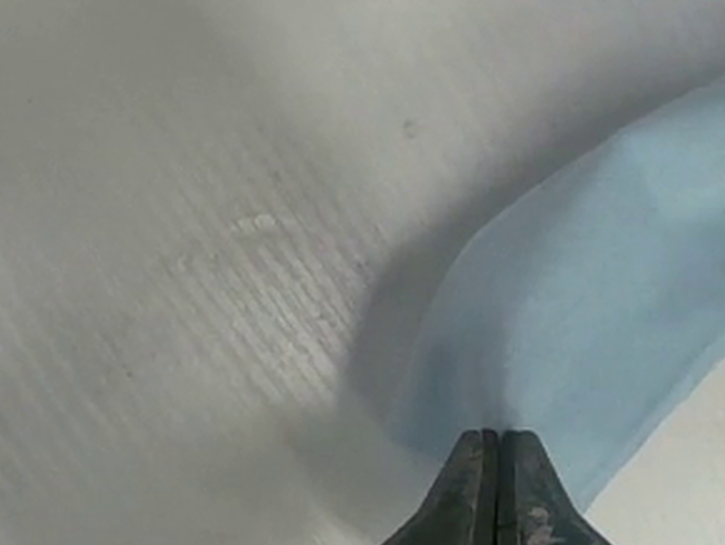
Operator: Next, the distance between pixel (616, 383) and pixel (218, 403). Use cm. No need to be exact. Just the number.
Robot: 7
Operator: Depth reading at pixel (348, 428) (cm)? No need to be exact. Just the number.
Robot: 17
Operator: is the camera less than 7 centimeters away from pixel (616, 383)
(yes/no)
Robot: no
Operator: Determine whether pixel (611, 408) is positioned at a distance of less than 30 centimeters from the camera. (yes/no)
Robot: yes
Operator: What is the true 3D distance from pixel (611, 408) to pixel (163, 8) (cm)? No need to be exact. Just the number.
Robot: 10
